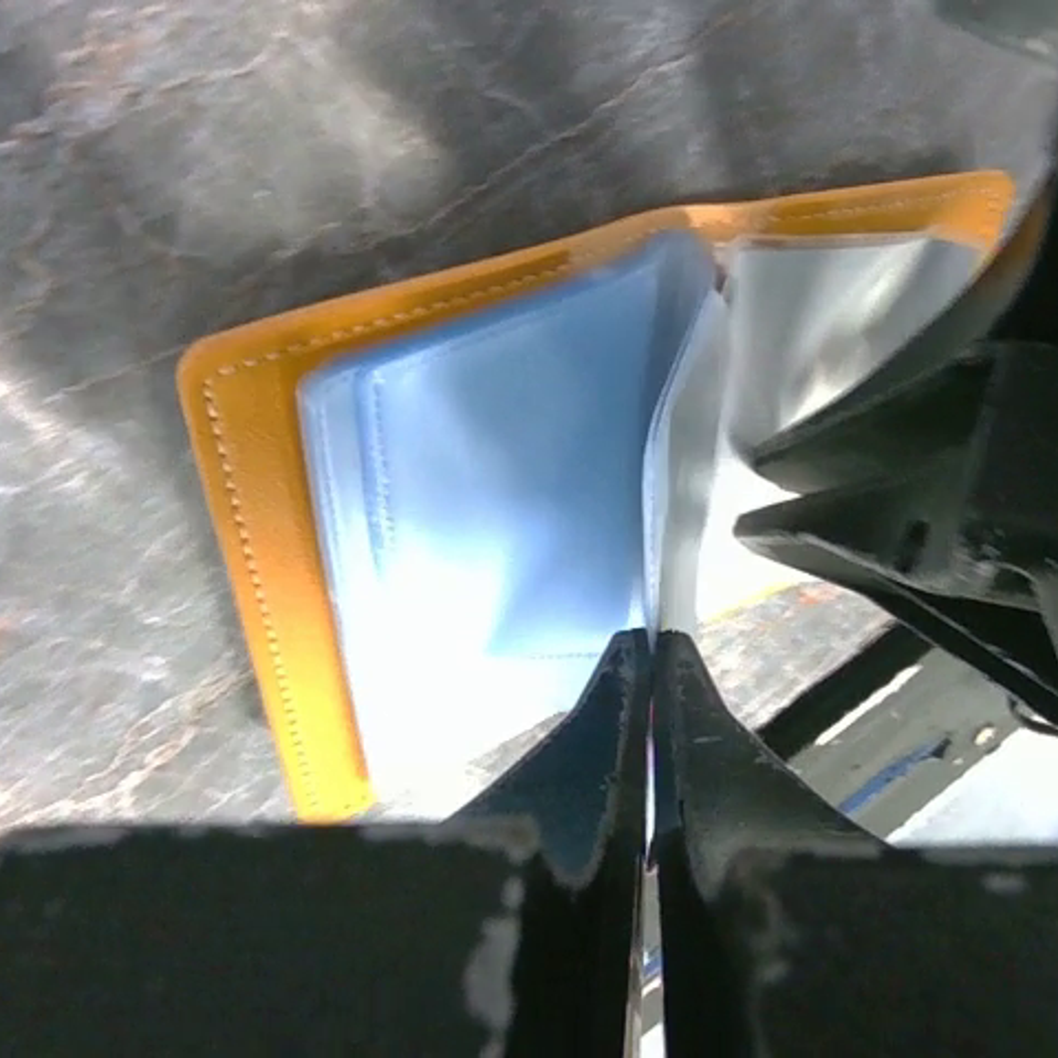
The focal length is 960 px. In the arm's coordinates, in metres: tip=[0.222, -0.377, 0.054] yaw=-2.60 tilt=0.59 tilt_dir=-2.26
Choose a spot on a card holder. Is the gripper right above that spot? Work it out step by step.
Card holder: pixel (243, 369)
Spot straight below the gripper: (530, 506)
Offset right in the picture ~ -0.041 m
Offset up in the picture ~ 0.041 m
Picture right, in the arm's axes = (cos(yaw), sin(yaw)) = (cos(-2.60), sin(-2.60)) = (-0.857, -0.516)
Picture up, in the arm's axes = (-sin(yaw), cos(yaw)) = (0.516, -0.857)
Move = offset right * picture right + offset up * picture up = -0.041 * (-0.857, -0.516) + 0.041 * (0.516, -0.857) = (0.056, -0.014) m
Goal = tip + move = (0.222, -0.377) + (0.056, -0.014) = (0.278, -0.391) m
Length of the move = sqrt(0.056**2 + (-0.014)**2) = 0.058 m
Lined up (within 0.02 m)? 0.058 >= 0.02, so no
